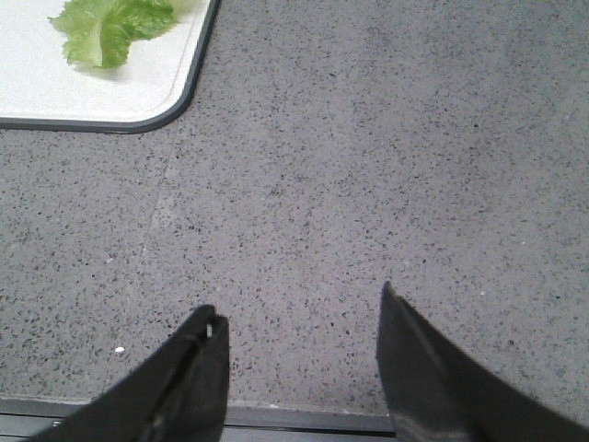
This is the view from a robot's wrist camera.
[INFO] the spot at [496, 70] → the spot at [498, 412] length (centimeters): 38.6
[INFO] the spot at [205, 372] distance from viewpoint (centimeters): 8.9
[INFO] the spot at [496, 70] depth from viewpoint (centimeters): 39.1
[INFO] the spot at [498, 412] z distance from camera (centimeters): 6.6
